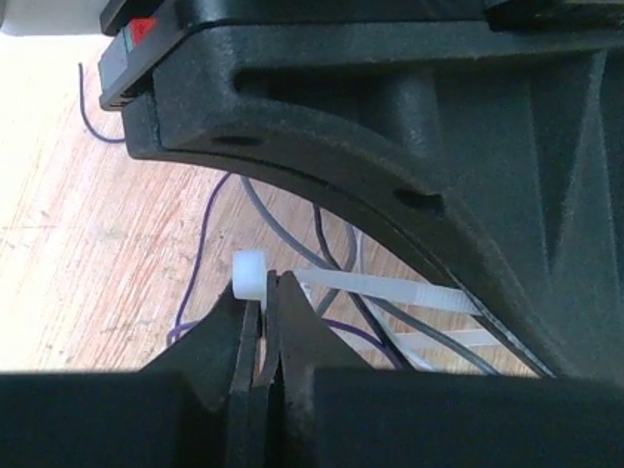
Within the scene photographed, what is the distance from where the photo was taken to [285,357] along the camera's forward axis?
87mm

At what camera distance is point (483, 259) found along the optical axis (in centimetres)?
10.7

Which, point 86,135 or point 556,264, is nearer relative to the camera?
point 556,264

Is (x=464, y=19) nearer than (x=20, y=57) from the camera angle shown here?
Yes

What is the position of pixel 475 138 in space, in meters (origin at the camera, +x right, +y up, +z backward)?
(0.029, 0.017, -0.108)

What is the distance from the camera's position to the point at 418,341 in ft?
0.666

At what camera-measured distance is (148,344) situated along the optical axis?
25.7cm

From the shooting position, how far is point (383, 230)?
0.120 meters

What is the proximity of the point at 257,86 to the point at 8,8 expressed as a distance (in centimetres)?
4.7

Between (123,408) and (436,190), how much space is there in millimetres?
69

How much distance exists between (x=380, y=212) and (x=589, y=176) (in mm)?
48

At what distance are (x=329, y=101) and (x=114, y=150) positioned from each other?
0.832 ft

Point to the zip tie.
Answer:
(378,292)

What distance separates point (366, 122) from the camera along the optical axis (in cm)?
9.1

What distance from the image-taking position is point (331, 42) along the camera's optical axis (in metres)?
0.075

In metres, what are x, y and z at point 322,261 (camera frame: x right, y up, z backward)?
(0.004, -0.011, -0.229)

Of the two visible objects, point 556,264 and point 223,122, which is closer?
point 223,122

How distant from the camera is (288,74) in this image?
0.075 metres
